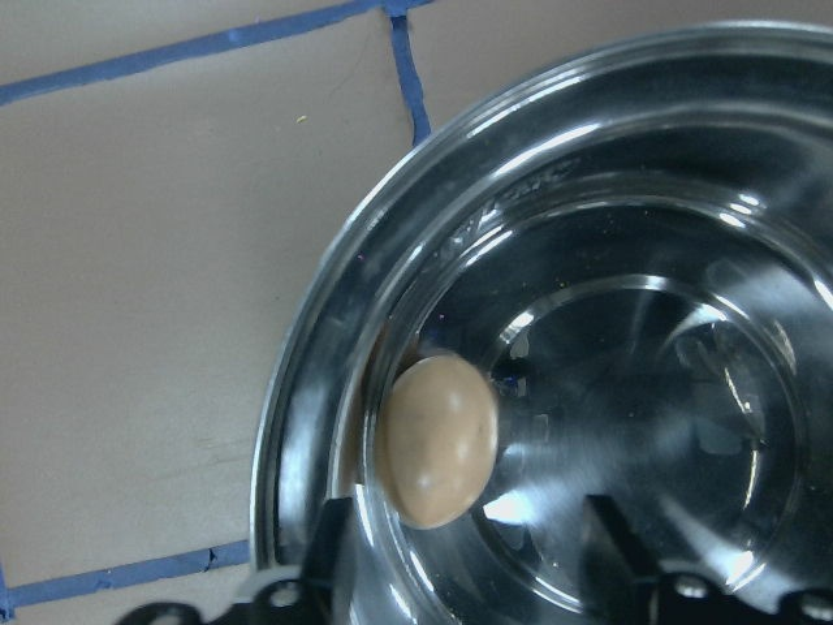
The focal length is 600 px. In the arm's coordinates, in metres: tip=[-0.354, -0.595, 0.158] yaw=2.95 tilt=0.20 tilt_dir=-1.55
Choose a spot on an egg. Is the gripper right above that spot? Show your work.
Egg: at (435, 445)
Going straight down, the gripper lands at: (461, 487)
Error right in the image ≈ -0.009 m
Error up in the image ≈ 0.016 m
Image right, in the arm's axes = (cos(yaw), sin(yaw)) = (cos(2.95), sin(2.95)) = (-0.982, 0.190)
Image up, in the arm's axes = (-sin(yaw), cos(yaw)) = (-0.190, -0.982)
Move = error right × image right + error up × image up = -0.009 × (-0.982, 0.190) + 0.016 × (-0.190, -0.982) = (0.006, -0.017) m
New position = tip + move = (-0.354, -0.595) + (0.006, -0.017) = (-0.348, -0.612) m
Length of the move = √(0.006² + (-0.017)²) = 0.018 m
Lined up (within 0.02 m)? 0.018 < 0.02, so yes
